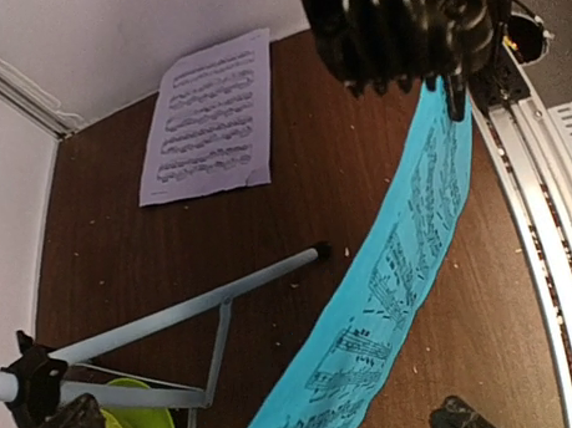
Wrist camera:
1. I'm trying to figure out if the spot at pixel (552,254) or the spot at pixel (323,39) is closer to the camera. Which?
The spot at pixel (323,39), I think.
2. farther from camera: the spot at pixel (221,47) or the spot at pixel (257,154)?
The spot at pixel (221,47), it's more distant.
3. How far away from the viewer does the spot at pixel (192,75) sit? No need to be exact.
About 67 centimetres.
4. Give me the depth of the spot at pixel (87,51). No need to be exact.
That's 66 centimetres.
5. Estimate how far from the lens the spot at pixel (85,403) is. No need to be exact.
Around 8 centimetres.
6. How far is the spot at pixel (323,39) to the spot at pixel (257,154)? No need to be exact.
It's about 48 centimetres.
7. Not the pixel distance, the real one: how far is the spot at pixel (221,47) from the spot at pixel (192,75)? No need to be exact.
Looks like 7 centimetres.
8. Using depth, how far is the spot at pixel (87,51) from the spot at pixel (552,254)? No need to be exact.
Somewhere around 76 centimetres.
